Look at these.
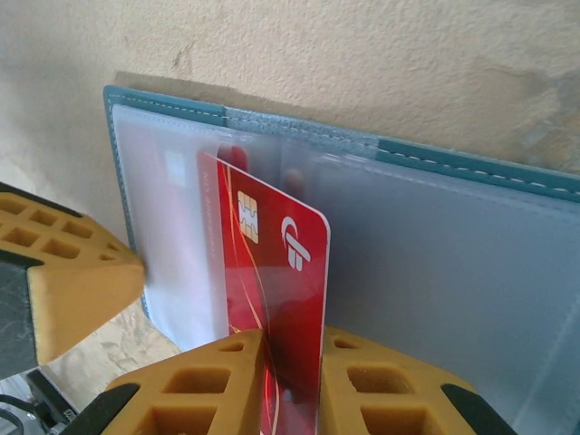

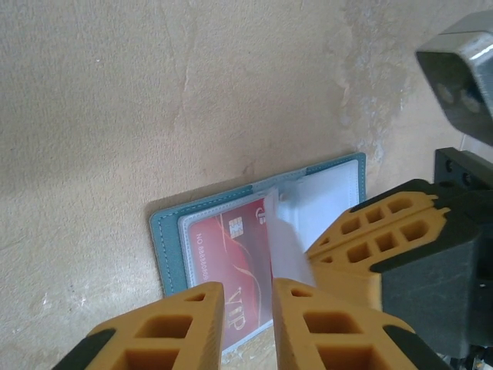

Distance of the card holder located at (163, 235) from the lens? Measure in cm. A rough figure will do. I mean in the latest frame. ~15 centimeters
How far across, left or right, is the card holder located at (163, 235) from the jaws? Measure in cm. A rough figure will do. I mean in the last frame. 4 centimeters left
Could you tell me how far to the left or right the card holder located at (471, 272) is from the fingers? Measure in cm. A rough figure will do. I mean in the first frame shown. 4 centimeters right
